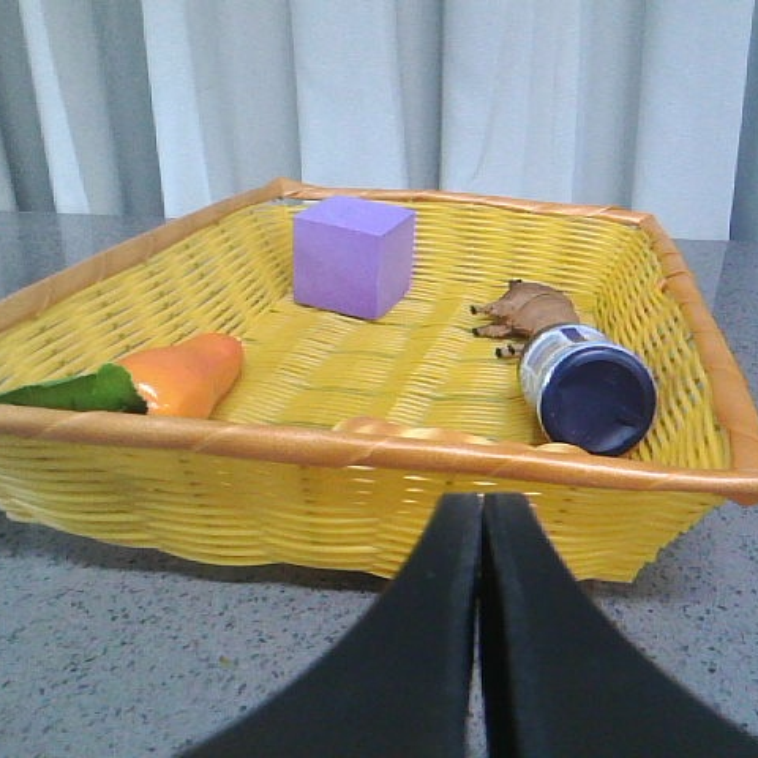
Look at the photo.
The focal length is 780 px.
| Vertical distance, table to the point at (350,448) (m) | 0.077 |
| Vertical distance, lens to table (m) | 0.191 |
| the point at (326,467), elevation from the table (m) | 0.067 |
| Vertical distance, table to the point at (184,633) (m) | 0.000 |
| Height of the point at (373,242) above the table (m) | 0.060 |
